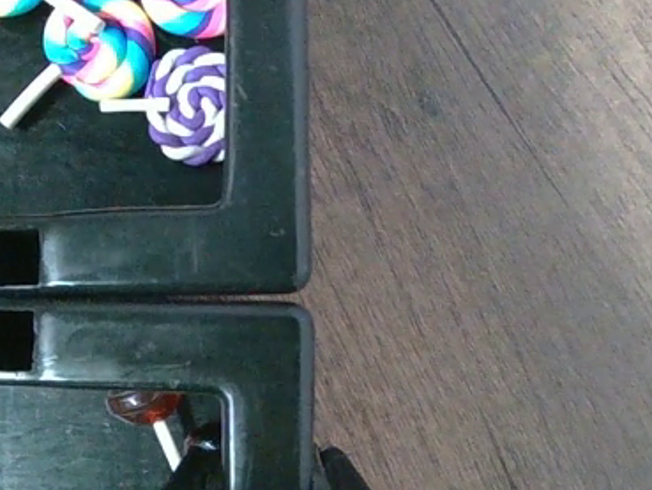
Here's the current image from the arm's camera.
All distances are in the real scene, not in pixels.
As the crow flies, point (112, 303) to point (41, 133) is 10 cm.
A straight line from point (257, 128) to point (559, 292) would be 10 cm long.
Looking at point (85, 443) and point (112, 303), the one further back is point (85, 443).
